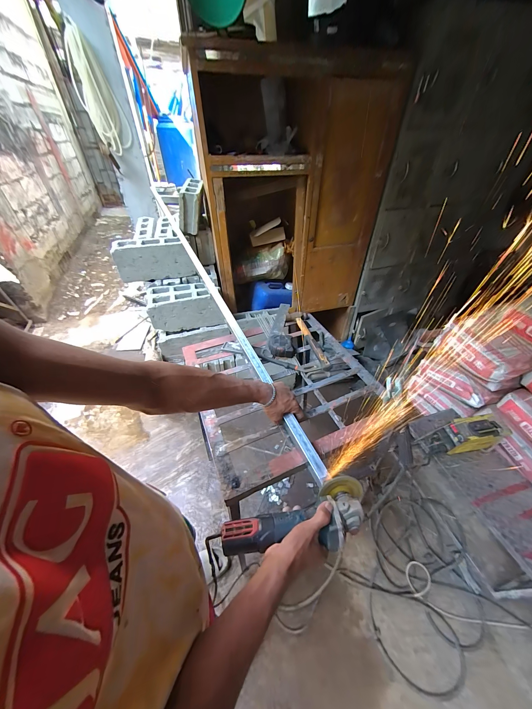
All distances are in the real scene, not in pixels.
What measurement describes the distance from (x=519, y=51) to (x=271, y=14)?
1082 mm

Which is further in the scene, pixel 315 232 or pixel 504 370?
pixel 315 232

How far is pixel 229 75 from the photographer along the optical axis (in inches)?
36.84

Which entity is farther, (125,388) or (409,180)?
(409,180)

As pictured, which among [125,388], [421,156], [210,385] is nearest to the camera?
[125,388]

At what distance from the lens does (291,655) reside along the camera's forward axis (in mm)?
902

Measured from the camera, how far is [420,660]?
89.5cm

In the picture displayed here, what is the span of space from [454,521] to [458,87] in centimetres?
207.5

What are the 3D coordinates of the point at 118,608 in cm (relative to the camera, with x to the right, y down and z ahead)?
(-13.5, 23.4, 22.0)

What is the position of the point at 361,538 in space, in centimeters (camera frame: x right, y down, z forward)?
(46.6, 89.4, 116.3)

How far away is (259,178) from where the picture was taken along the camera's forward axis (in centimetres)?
113.7

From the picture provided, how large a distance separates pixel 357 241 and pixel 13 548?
1.74m

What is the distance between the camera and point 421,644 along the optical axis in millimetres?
923

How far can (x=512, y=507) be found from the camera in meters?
0.98

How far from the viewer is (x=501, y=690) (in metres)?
0.84

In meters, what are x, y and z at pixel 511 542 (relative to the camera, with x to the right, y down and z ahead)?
(0.920, 0.707, 0.899)

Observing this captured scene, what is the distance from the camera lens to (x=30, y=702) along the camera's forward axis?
5.25 inches

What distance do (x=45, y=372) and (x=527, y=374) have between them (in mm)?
1649

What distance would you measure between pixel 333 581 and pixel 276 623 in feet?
0.94

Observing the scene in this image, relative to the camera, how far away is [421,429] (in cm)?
126.1

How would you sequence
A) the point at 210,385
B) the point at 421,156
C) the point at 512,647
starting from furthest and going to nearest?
the point at 421,156
the point at 512,647
the point at 210,385

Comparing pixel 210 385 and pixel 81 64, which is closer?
pixel 210 385

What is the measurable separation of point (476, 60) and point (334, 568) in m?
2.31
